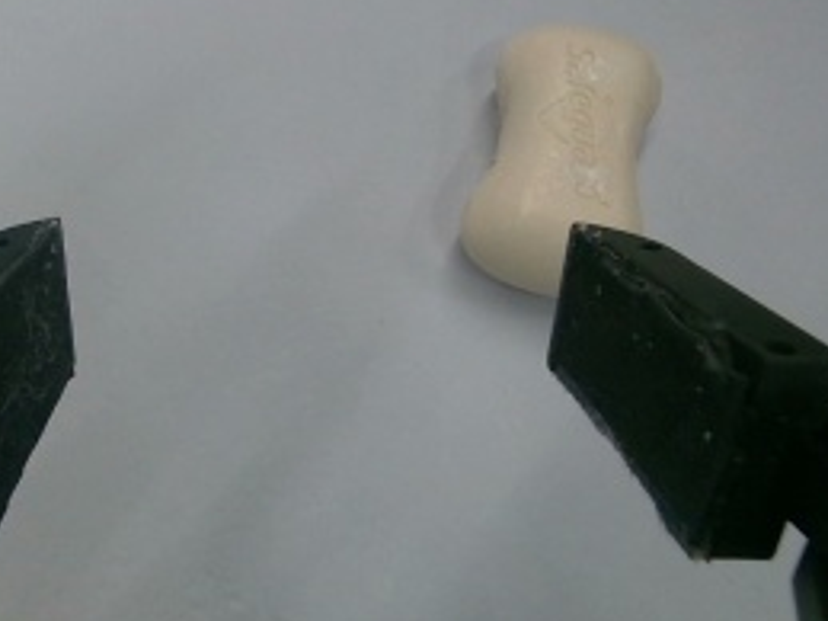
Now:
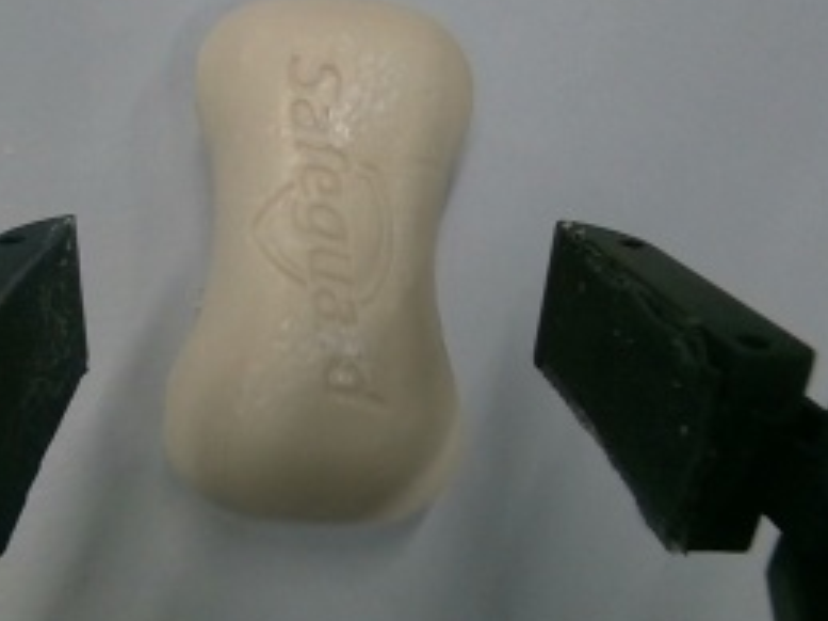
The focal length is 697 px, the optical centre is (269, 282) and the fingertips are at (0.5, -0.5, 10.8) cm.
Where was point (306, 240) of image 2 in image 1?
[570, 124]
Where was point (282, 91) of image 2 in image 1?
[562, 56]
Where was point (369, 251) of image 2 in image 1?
[604, 136]
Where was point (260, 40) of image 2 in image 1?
[548, 35]
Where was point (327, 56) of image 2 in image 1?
[588, 46]
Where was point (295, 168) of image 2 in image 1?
[567, 92]
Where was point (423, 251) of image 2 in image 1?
[633, 148]
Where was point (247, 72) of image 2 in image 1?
[540, 46]
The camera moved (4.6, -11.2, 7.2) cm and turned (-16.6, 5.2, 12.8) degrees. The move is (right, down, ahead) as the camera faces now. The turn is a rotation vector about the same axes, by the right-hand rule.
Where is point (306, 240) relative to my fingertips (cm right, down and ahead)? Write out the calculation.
Match in image 1: (570, 124)
Lens distortion: small
Corrected for the turn = (570, 124) rotated by (16.6, -5.2, -12.8) degrees = (462, -164)
Parallax in y = -164 - 240 = -404 px
Pixels from centre = -164 - 282 = -446 px
Depth = (focal length * move down - pixels from centre * move ahead) / parallax = (697 * (-11.2) - (-446) * 7.2) / (-404) = (-7806.4 - (-3211.2)) / (-404) = -4595.2 / (-404) = 11.4 cm
Right of the camera = (x - centre x) * depth / focal length = (306 - 269) * 11.4 / 697 = 0.6 cm
Down from the camera = (y - centre y) * depth / focal length = (240 - 282) * 11.4 / 697 = -0.7 cm
Offset = (right, down, depth) - fingertips = (0.6, -0.7, 11.4) - (0.5, -0.5, 10.8) = (0.1, -0.2, 0.6) cm
Between the fingers? maybe
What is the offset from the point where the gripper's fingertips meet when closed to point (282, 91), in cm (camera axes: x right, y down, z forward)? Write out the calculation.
Match in image 1: (562, 56)
Lens distortion: small
Corrected for the turn = (562, 56) rotated by (16.6, -5.2, -12.8) degrees = (444, -249)
Parallax in y = -249 - 91 = -340 px
Pixels from centre = -249 - 282 = -531 px
Depth = (focal length * move down - pixels from centre * move ahead) / parallax = (697 * (-11.2) - (-531) * 7.2) / (-340) = (-7806.4 - (-3823.2)) / (-340) = -3983.2 / (-340) = 11.7 cm
Right of the camera = (x - centre x) * depth / focal length = (282 - 269) * 11.7 / 697 = 0.2 cm
Down from the camera = (y - centre y) * depth / focal length = (91 - 282) * 11.7 / 697 = -3.2 cm
Offset = (right, down, depth) - fingertips = (0.2, -3.2, 11.7) - (0.5, -0.5, 10.8) = (-0.3, -2.7, 0.9) cm
Between the fingers? no
